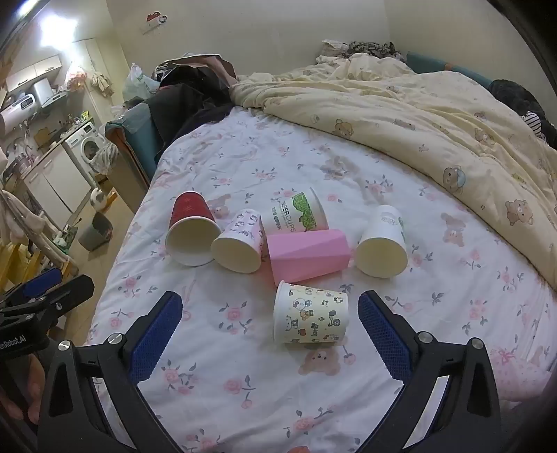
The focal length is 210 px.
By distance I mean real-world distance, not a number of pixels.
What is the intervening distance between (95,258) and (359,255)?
1610 millimetres

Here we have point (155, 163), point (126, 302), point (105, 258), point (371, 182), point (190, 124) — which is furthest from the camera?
point (105, 258)

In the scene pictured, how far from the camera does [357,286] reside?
25.3 centimetres

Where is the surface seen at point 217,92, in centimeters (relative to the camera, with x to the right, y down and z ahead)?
(-28.6, -76.0, 96.8)

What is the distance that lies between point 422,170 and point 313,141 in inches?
10.95

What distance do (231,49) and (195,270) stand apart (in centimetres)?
151.3

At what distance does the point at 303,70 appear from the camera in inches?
38.53

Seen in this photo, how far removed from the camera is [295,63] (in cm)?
116.0

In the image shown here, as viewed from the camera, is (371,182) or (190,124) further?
(190,124)

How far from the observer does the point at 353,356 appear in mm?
190

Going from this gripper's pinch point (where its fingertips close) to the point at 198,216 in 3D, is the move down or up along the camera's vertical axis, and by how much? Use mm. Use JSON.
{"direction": "up", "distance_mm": 57}

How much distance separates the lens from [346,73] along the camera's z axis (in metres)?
0.87

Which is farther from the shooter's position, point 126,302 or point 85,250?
point 85,250

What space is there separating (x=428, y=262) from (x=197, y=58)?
4.705ft

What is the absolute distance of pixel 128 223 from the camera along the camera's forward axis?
4.177 ft

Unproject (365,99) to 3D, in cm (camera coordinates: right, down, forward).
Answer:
(25.9, -35.9, 46.1)

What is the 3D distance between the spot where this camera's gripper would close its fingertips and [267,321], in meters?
0.14

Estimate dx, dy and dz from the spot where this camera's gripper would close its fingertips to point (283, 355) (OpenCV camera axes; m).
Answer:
(0.014, 0.102, 0.083)

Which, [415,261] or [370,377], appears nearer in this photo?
[370,377]

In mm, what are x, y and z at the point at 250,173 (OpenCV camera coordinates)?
(-43, -128, 460)

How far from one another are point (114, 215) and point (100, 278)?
0.63 meters

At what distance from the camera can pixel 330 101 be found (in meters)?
0.48

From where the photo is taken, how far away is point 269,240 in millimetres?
253

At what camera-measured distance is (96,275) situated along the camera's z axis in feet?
3.33

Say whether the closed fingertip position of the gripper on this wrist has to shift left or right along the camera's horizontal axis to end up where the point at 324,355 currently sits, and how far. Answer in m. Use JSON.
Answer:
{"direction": "right", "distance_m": 0.058}

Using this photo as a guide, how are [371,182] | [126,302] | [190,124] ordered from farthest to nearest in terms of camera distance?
[190,124] → [371,182] → [126,302]

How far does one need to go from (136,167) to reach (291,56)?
1320 millimetres
